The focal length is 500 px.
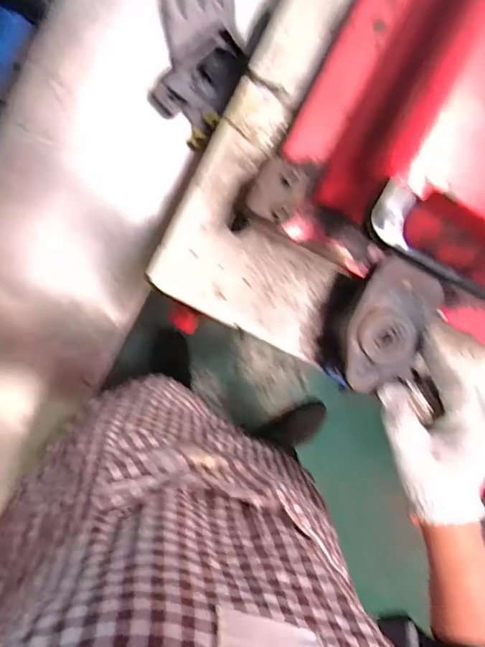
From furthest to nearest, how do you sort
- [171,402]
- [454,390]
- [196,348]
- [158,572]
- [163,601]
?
[196,348] → [171,402] → [454,390] → [158,572] → [163,601]

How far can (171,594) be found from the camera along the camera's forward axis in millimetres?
259

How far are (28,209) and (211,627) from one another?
0.52 meters

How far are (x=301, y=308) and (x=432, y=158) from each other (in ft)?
0.77

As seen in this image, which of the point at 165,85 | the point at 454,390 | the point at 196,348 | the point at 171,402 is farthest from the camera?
the point at 196,348

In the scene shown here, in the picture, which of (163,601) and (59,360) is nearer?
(163,601)

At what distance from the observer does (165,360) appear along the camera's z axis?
4.364 ft

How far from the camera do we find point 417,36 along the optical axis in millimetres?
388

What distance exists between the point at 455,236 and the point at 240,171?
19.5 centimetres

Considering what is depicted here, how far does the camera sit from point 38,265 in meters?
0.62

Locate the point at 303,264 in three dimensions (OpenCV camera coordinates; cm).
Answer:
(5.9, -5.7, 47.8)

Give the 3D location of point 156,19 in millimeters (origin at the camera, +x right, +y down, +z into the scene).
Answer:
(-99, -350, 573)

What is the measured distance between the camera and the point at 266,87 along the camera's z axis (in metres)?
0.46

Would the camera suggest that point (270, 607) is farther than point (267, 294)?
No

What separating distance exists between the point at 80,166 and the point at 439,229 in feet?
1.37

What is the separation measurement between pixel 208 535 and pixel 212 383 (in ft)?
3.41

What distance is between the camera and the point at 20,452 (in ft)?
2.00

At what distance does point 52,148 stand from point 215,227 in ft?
0.86

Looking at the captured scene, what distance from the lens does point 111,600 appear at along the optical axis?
9.71 inches

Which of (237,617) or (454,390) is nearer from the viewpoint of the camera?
(237,617)

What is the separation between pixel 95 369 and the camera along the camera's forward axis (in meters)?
0.63

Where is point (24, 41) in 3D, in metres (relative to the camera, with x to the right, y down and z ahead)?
(-0.258, -0.332, 0.588)

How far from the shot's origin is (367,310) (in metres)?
0.42
